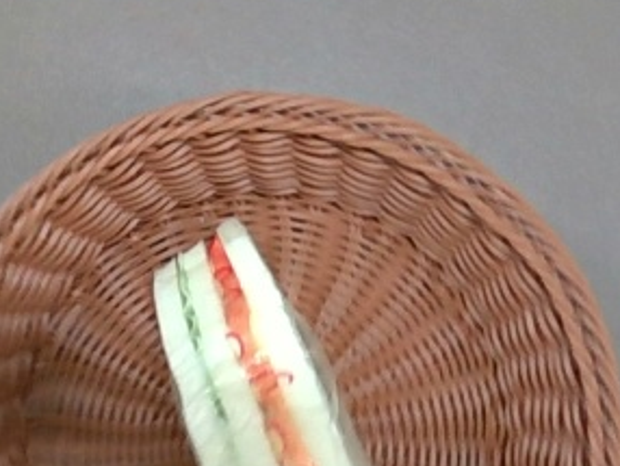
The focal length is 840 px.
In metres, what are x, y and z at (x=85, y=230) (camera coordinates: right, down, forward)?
(-0.096, -0.001, 0.355)

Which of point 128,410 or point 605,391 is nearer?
point 605,391

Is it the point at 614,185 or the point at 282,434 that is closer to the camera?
the point at 282,434

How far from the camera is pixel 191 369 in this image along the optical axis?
1.027 feet

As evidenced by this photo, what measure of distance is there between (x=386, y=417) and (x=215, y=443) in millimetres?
111

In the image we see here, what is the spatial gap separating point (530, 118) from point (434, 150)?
0.266 ft

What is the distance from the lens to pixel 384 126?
33.8cm

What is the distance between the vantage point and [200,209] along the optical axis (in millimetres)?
377

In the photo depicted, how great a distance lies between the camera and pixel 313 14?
1.295 feet

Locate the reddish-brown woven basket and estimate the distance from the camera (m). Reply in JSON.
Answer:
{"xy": [33, 445], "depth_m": 0.370}

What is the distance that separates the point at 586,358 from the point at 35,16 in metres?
0.281

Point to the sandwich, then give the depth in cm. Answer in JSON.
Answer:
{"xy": [263, 399], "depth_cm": 28.9}

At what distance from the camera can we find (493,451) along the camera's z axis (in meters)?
0.381

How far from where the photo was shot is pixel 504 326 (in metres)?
0.370

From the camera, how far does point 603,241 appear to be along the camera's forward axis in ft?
1.314

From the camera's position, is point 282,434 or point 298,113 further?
point 298,113

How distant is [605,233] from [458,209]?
95 millimetres

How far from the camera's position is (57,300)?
36.8cm

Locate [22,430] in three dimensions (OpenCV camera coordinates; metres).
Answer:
(-0.131, 0.090, 0.368)
